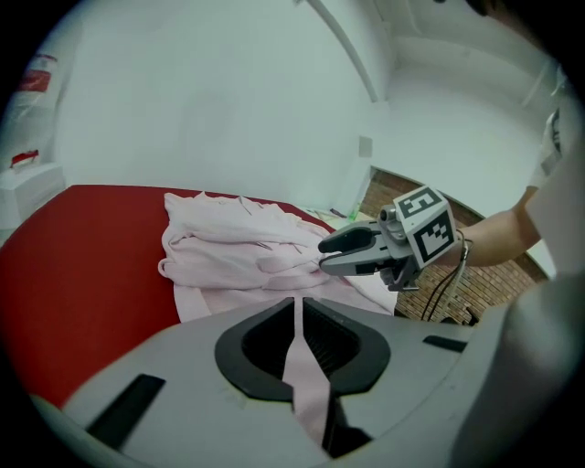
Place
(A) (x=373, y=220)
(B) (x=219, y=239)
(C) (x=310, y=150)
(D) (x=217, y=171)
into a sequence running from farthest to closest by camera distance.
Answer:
1. (C) (x=310, y=150)
2. (D) (x=217, y=171)
3. (B) (x=219, y=239)
4. (A) (x=373, y=220)

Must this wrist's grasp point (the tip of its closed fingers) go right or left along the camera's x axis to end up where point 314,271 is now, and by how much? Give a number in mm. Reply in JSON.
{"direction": "right", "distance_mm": 31}

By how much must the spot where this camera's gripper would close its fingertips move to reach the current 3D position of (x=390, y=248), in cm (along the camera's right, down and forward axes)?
(11.3, -3.2, 4.8)

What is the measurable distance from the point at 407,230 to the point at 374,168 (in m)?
1.663

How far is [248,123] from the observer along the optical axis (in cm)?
54.3

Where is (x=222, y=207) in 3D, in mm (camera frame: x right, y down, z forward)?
(-271, -89, 465)

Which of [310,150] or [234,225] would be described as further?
[310,150]

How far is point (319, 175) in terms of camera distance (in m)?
1.086

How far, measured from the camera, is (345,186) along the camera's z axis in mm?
1465

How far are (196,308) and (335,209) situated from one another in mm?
1520

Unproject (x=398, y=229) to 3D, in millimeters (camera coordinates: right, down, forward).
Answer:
(135, -2, 159)

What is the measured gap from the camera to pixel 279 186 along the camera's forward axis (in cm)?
86.4

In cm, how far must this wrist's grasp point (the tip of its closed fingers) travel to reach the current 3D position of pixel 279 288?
12.1

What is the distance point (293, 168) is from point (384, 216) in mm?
808

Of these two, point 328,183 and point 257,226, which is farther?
point 328,183

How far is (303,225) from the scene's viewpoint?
1.807ft

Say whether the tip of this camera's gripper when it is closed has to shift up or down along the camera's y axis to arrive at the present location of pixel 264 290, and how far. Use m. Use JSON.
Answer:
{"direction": "down", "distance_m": 0.041}

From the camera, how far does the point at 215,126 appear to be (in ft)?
1.496

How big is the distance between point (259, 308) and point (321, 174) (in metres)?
1.164

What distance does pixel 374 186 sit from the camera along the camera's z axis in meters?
1.476

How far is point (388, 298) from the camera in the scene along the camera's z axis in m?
0.294

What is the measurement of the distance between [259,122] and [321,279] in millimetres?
747

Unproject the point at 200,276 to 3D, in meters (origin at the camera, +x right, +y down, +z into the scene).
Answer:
(-0.134, 0.063, 0.165)

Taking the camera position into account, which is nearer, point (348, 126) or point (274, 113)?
point (274, 113)

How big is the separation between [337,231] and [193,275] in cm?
23.8

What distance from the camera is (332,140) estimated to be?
0.987m

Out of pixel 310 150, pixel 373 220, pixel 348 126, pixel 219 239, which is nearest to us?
pixel 373 220
